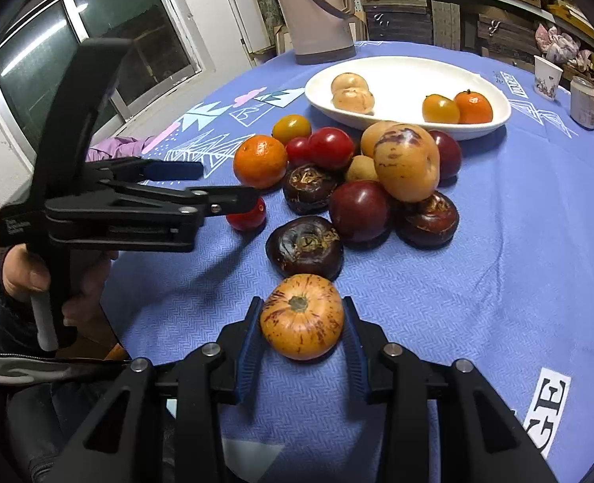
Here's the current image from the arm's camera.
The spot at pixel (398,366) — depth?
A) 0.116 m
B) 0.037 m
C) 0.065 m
C
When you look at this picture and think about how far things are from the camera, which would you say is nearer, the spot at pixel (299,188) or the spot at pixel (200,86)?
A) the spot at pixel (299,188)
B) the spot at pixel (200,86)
A
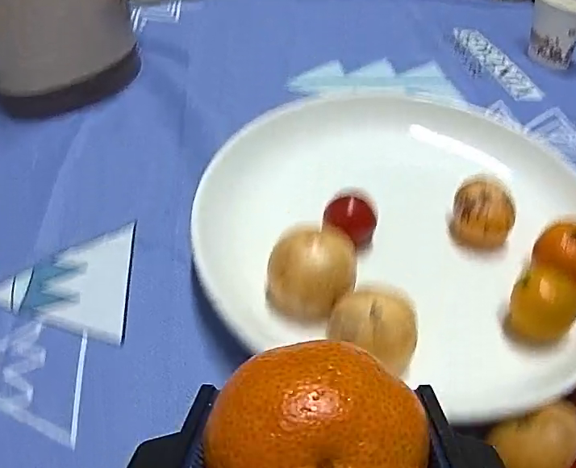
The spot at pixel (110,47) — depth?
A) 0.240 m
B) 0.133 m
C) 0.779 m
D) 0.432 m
D
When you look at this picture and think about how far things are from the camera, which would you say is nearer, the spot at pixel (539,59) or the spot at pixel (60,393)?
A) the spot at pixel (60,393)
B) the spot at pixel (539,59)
A
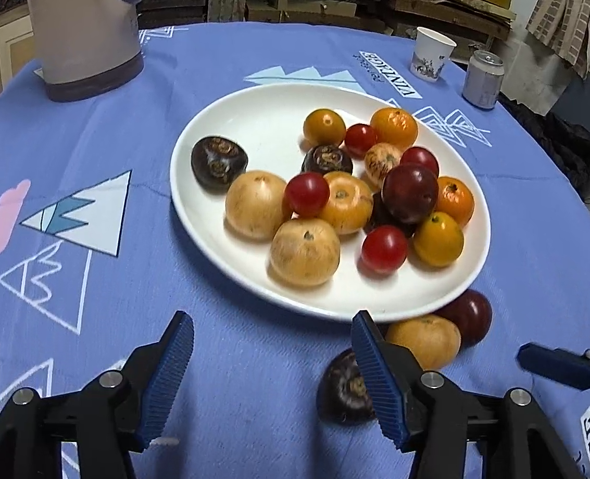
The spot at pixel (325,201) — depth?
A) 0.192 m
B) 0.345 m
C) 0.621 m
A
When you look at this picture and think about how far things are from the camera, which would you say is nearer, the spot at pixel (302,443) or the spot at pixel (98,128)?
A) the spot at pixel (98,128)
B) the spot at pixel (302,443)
B
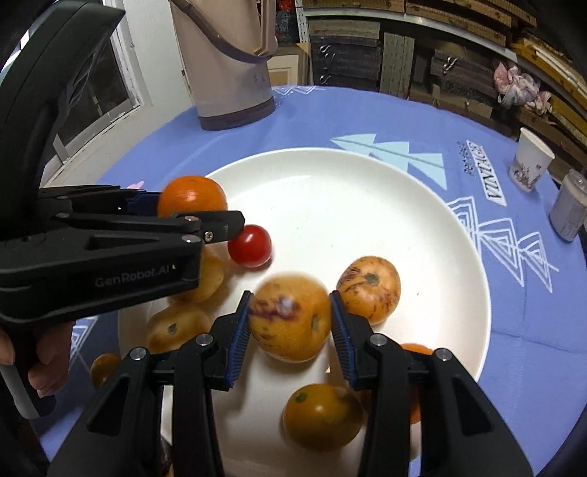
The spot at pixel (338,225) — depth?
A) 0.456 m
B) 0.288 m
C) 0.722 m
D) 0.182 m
D
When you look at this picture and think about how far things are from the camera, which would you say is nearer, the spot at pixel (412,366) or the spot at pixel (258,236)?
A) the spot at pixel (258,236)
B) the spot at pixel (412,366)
B
